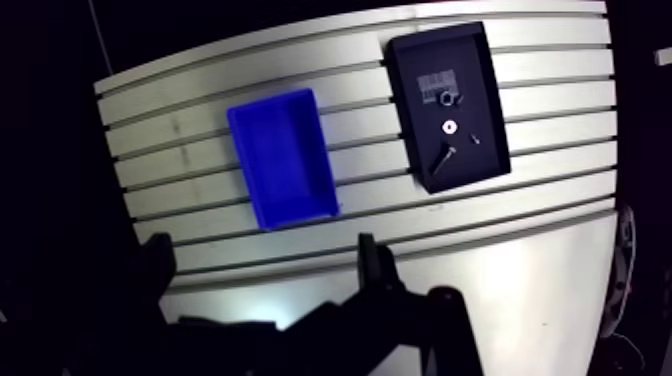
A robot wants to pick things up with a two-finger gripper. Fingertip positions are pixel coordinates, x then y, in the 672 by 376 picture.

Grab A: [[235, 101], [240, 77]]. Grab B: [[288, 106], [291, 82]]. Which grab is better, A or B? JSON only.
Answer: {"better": "B", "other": "finger_hits_object"}

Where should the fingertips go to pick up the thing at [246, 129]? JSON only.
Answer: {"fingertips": [[303, 143], [342, 133]]}

